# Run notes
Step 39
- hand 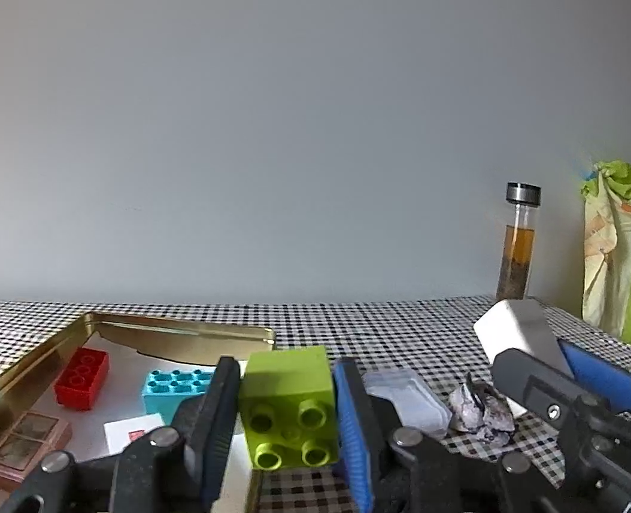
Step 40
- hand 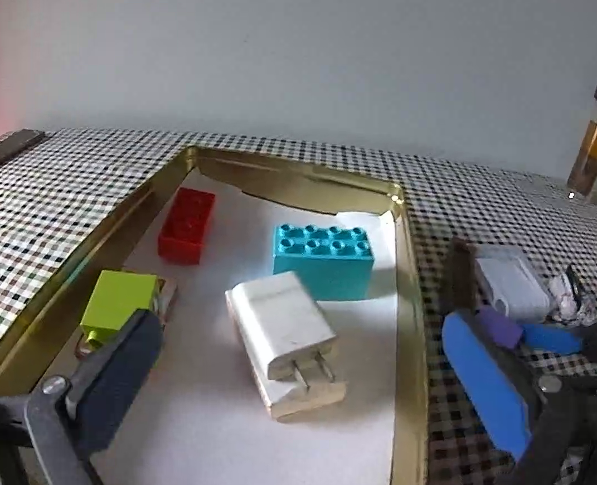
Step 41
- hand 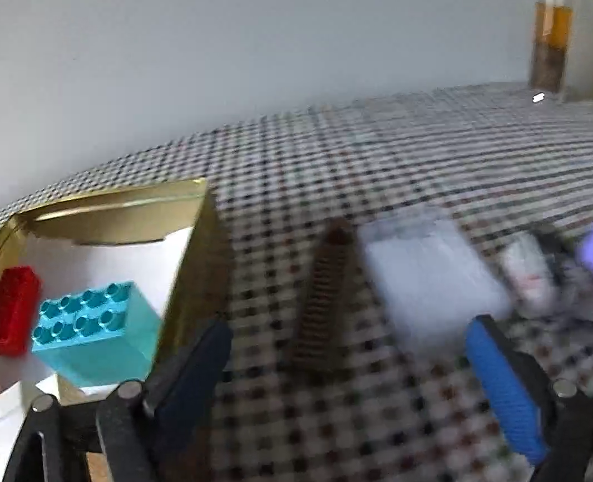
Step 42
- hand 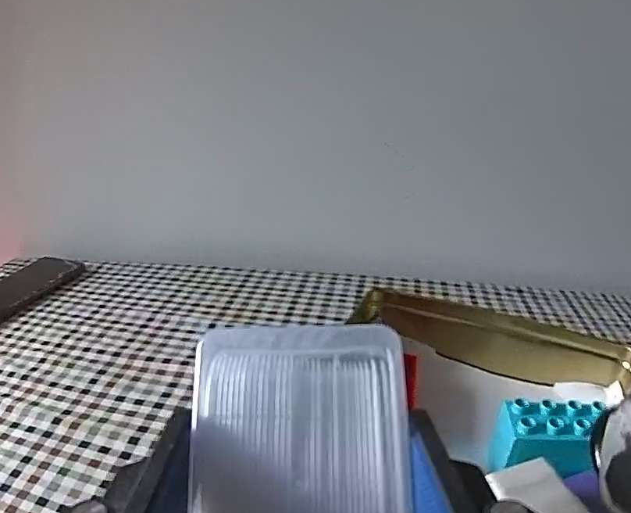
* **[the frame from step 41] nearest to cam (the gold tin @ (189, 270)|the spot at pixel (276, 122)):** gold tin @ (189, 270)
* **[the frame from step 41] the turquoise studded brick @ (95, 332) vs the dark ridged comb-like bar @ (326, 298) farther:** dark ridged comb-like bar
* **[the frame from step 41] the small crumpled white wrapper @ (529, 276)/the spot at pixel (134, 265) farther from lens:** spot at pixel (134, 265)
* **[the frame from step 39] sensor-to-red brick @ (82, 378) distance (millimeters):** 234
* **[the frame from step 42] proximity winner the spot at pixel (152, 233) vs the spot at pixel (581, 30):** spot at pixel (581, 30)
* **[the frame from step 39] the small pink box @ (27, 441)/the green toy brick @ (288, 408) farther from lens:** small pink box
